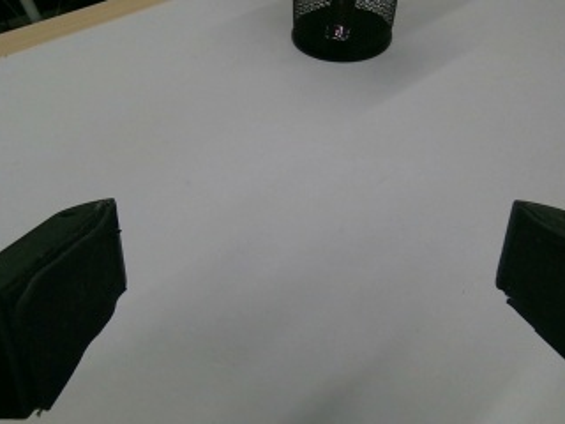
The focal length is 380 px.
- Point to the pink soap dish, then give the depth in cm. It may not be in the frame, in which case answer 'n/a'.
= n/a
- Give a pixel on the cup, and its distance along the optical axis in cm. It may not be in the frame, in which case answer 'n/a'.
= (343,29), 28 cm
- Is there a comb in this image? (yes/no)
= No.
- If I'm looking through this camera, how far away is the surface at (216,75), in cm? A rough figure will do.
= 29
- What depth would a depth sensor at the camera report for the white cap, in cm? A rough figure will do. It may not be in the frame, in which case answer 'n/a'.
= n/a
